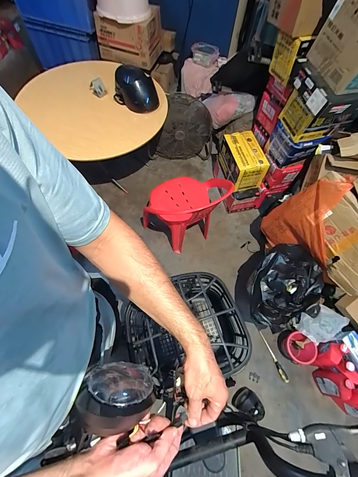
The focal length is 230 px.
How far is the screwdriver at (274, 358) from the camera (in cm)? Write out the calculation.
Opposite edges: (260, 331), (287, 383)
Real size across the line of sight ≈ 31.8 cm
Size in the image = sqrt((287 - 260)^2 + (383 - 331)^2) = 59 px
Distance = focal length * real size / size in the image = 230 * 31.8 / 59 = 124.0 cm
